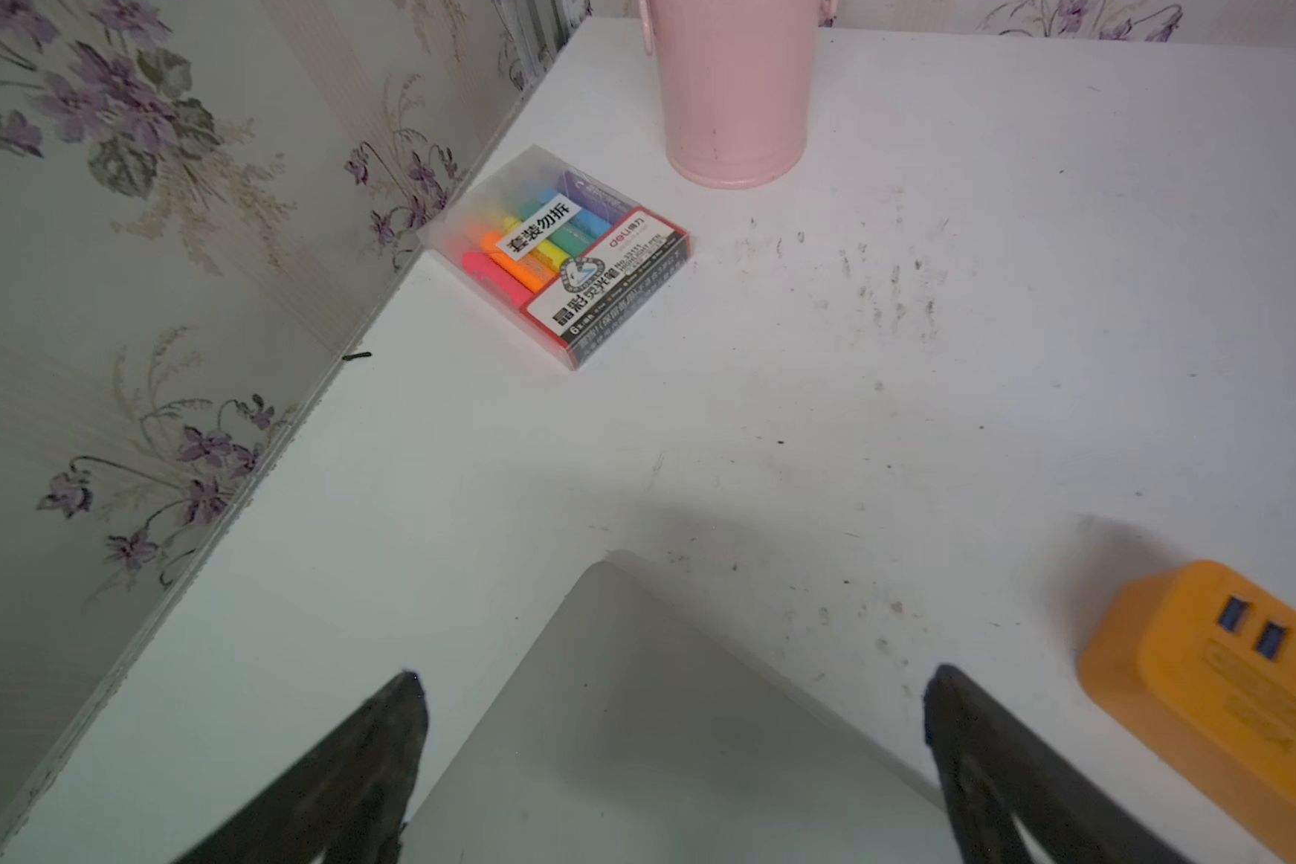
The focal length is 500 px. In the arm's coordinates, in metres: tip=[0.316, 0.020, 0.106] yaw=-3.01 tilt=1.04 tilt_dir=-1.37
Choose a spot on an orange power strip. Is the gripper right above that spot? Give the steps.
Orange power strip: pixel (1247, 706)
Where the gripper would land: (715, 721)
Offset right in the image ~ 0.151 m
Offset up in the image ~ 0.000 m
Image right, in the arm's axes = (cos(yaw), sin(yaw)) = (cos(-3.01), sin(-3.01)) = (-0.991, -0.131)
Image up, in the arm's axes = (-sin(yaw), cos(yaw)) = (0.131, -0.991)
Move = offset right * image right + offset up * image up = 0.151 * (-0.991, -0.131) + 0.000 * (0.131, -0.991) = (-0.150, -0.020) m
New position = tip + move = (0.316, 0.020) + (-0.150, -0.020) = (0.166, 0.000) m
Length of the move = sqrt((-0.150)**2 + (-0.020)**2) = 0.151 m
Lined up (within 0.02 m)? 0.151 >= 0.02, so no
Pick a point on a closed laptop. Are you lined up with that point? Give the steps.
Closed laptop: pixel (652, 729)
Where the gripper would land: (715, 721)
Offset right in the image ~ -0.022 m
Offset up in the image ~ -0.002 m
Image right, in the arm's axes = (cos(yaw), sin(yaw)) = (cos(-3.01), sin(-3.01)) = (-0.991, -0.131)
Image up, in the arm's axes = (-sin(yaw), cos(yaw)) = (0.131, -0.991)
Move = offset right * image right + offset up * image up = -0.022 * (-0.991, -0.131) + (-0.002) * (0.131, -0.991) = (0.022, 0.005) m
New position = tip + move = (0.316, 0.020) + (0.022, 0.005) = (0.338, 0.025) m
Length of the move = sqrt(0.022**2 + 0.005**2) = 0.023 m
Lined up (within 0.02 m)? 0.023 >= 0.02, so no
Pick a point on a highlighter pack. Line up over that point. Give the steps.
Highlighter pack: pixel (569, 256)
Where the gripper would land: (715, 721)
Offset right in the image ~ -0.076 m
Offset up in the image ~ 0.220 m
Image right, in the arm's axes = (cos(yaw), sin(yaw)) = (cos(-3.01), sin(-3.01)) = (-0.991, -0.131)
Image up, in the arm's axes = (-sin(yaw), cos(yaw)) = (0.131, -0.991)
Move = offset right * image right + offset up * image up = -0.076 * (-0.991, -0.131) + 0.220 * (0.131, -0.991) = (0.104, -0.208) m
New position = tip + move = (0.316, 0.020) + (0.104, -0.208) = (0.420, -0.188) m
Length of the move = sqrt(0.104**2 + (-0.208)**2) = 0.233 m
Lined up before moving (within 0.02 m)? 0.233 >= 0.02, so no
